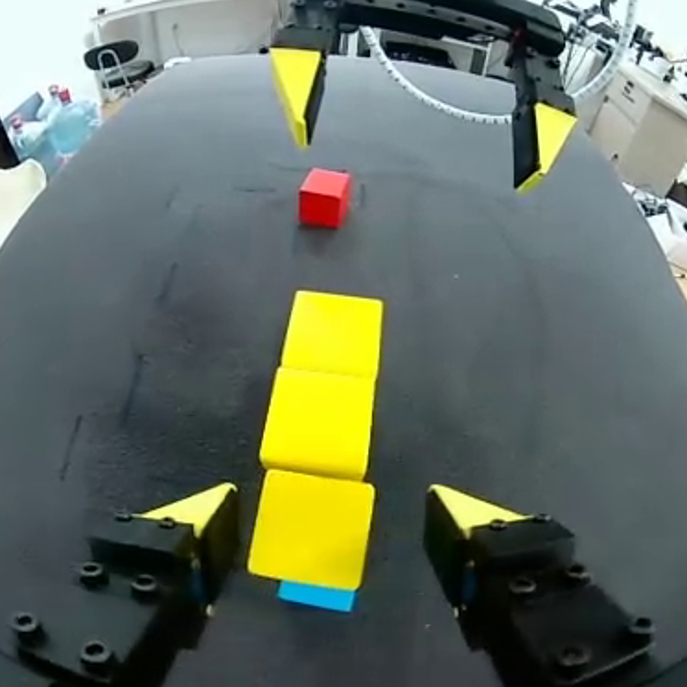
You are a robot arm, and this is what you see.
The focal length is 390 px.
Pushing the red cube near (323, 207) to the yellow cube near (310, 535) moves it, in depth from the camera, closer
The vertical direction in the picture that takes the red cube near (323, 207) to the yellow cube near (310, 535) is down.
